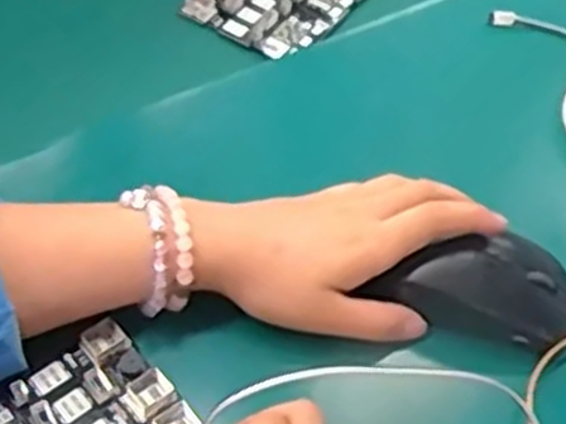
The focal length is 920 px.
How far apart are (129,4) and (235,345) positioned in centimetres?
31.7

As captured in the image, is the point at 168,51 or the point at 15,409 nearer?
the point at 15,409

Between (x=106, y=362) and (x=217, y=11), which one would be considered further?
(x=217, y=11)

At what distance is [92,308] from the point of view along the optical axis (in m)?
0.446

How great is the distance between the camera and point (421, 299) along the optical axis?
1.594ft

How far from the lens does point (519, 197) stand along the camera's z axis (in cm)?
71.1

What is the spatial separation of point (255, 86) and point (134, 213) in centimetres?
20.4

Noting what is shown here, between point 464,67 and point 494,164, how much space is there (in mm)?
81

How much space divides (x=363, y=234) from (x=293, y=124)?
0.659ft

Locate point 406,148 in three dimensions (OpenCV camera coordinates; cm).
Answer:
(8.9, -4.8, 69.0)

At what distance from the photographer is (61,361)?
446 millimetres

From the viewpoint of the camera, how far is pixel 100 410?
1.424 feet

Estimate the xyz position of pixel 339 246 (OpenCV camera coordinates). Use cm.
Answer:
(2.7, 1.7, 46.4)

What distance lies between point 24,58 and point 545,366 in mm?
434

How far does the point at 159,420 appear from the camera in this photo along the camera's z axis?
1.423 ft

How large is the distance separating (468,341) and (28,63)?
0.399 metres

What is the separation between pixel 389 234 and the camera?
470 mm

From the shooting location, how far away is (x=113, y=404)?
0.437 metres

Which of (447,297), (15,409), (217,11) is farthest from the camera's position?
(217,11)

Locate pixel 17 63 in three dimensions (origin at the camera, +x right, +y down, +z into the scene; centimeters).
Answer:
(-20.7, -11.5, 69.1)

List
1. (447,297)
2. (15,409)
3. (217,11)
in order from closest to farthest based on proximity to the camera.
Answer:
1. (15,409)
2. (447,297)
3. (217,11)

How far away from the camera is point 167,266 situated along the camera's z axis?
442mm
